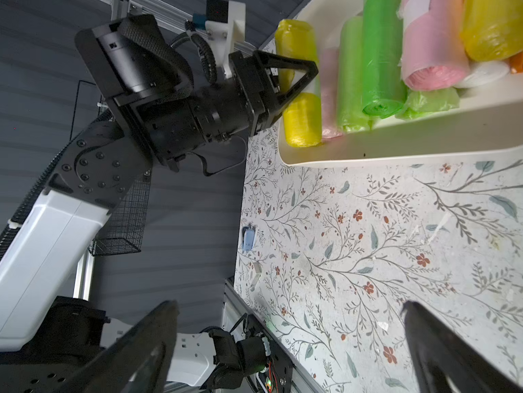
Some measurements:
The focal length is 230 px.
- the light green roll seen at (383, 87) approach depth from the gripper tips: 19 centimetres.
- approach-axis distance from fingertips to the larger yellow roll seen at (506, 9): 13 centimetres.
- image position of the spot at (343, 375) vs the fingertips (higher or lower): Lower.
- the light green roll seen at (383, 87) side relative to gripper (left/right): Right.
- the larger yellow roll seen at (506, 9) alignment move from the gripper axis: Right by 15 centimetres / up by 12 centimetres.
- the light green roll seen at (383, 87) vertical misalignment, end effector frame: Up by 6 centimetres.
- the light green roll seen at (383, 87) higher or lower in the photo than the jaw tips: Higher.
